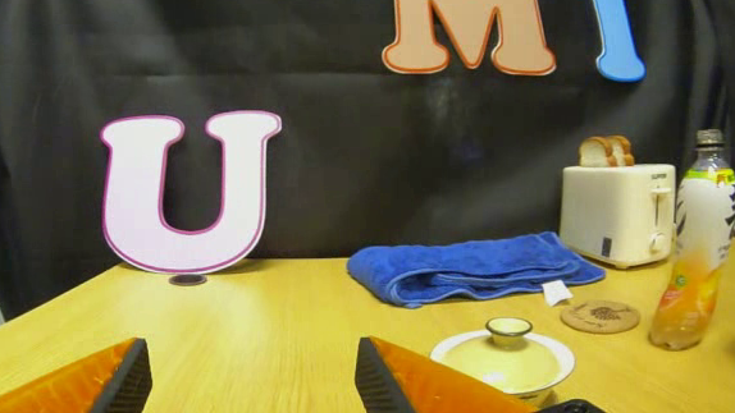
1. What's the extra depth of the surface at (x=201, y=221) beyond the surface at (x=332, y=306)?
18.2 centimetres
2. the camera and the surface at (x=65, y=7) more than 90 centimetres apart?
no
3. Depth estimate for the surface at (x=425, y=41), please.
65.0 centimetres
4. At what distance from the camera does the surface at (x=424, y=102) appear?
68.5 centimetres
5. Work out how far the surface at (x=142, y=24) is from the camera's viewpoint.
56.9 centimetres
